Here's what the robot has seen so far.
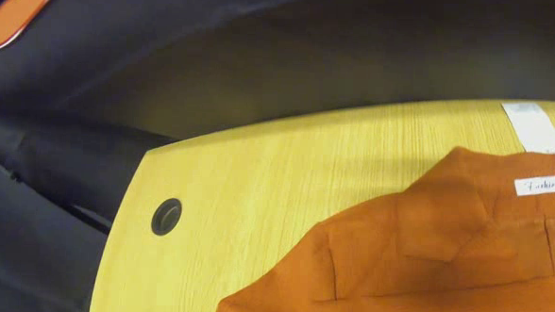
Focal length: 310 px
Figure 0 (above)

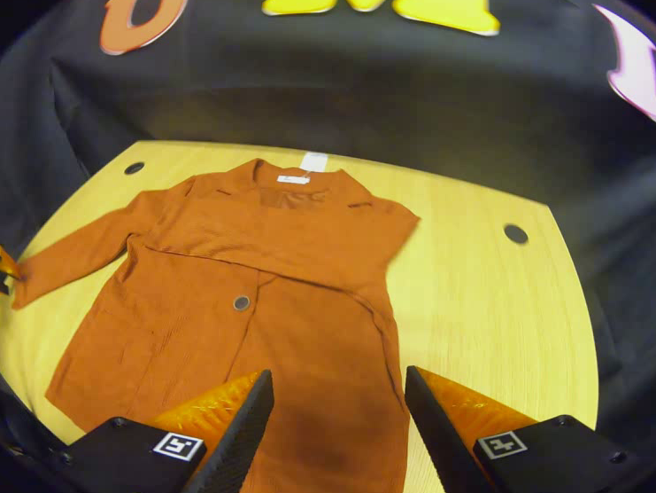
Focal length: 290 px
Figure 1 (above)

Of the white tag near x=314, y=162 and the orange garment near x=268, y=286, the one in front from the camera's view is the orange garment.
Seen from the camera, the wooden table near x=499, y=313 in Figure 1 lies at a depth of 339 mm.
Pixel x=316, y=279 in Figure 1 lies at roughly 344 mm from the camera.
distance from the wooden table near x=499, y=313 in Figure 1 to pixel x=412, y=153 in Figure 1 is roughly 372 mm
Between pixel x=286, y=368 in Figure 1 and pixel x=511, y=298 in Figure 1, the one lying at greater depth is pixel x=511, y=298 in Figure 1.
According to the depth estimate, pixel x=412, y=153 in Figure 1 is 522 mm from the camera.
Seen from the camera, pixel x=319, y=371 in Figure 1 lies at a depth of 267 mm.
